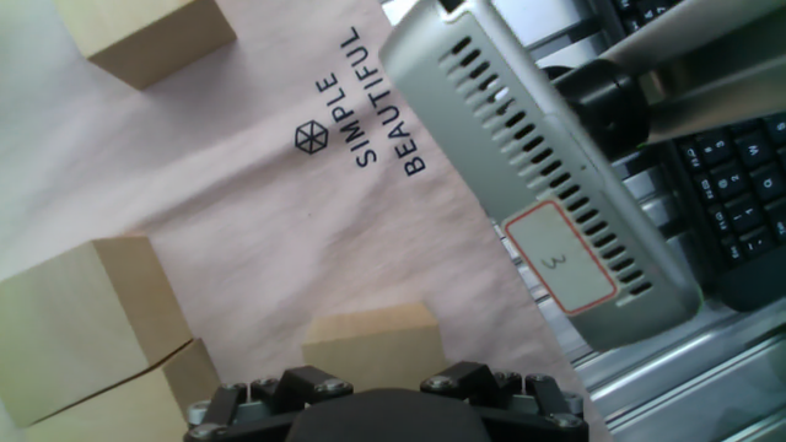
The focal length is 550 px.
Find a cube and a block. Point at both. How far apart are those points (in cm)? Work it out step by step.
Cube: at (375, 348), depth ≈ 23.6 cm
Block: at (93, 324), depth ≈ 22.7 cm
Offset in the image plane ≈ 11.5 cm
Depth offset = 23.6 − 22.7 = 0.9 cm
Distance = √(offset in the image plane² + depth offset²) = √(11.5² + 0.9²) = 11.5 cm
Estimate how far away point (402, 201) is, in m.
0.294
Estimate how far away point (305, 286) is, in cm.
29.2
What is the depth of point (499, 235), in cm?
29.6
